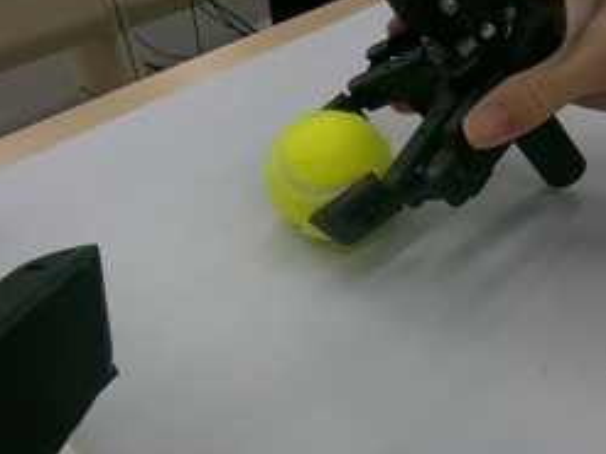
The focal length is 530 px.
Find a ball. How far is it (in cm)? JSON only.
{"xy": [329, 170], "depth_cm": 24.9}
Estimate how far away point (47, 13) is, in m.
1.409
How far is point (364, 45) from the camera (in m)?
0.508
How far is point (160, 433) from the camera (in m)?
0.209
